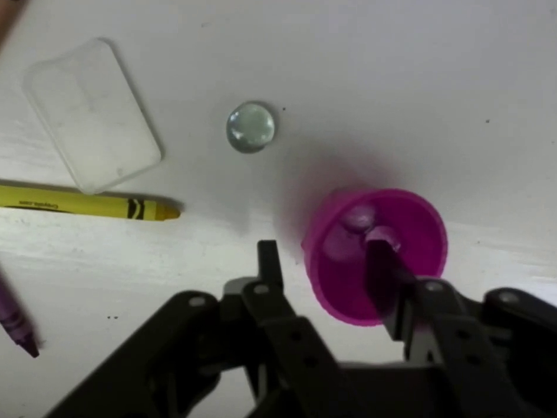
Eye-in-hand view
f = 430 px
Where in the image can you see the pink cup? <347, 277>
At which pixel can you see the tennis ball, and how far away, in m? I can't answer that: there isn't a tennis ball in the photo.
Are the camera and the point at <100, 296> less than 0.3 meters apart? Yes.
